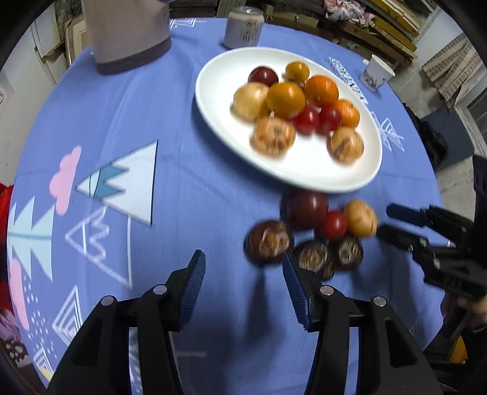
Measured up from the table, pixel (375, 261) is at 0.00 m.
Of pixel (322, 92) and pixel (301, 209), pixel (322, 92) is higher.
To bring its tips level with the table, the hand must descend 0.03 m.
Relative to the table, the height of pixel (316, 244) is 0.02 m.
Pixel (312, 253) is 0.02 m above the table.
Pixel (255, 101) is 0.04 m above the table.
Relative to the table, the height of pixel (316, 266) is 0.02 m.
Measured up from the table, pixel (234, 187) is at 0.00 m.
